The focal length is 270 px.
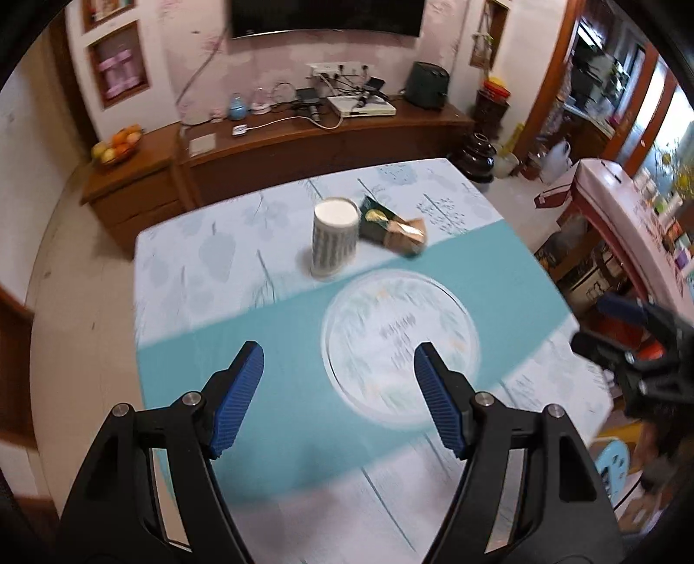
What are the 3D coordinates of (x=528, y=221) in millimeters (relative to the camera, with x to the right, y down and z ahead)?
(1290, -368, 1480)

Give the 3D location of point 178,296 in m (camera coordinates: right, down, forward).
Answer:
(-0.227, 0.030, 0.326)

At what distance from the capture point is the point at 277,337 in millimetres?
308

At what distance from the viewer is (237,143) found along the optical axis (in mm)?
1048

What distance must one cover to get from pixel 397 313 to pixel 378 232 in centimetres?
11.9

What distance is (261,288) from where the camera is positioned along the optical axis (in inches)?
13.41

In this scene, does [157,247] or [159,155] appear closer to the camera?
[157,247]

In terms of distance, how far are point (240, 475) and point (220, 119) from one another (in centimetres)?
155.2

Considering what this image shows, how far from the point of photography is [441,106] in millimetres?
1410

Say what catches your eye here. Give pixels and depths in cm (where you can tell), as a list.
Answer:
- upside-down patterned paper cup [333, 237]: 30.7 cm
- wooden sideboard [303, 142]: 116.2 cm
- fruit bowl [117, 145]

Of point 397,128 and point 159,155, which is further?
point 397,128

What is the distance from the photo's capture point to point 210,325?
308 mm

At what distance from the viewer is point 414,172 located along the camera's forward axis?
50.3cm

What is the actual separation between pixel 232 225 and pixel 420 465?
1.382 ft

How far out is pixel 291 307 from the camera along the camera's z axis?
33.0 cm

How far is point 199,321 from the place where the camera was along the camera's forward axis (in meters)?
0.31

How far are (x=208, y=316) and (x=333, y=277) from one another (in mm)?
173
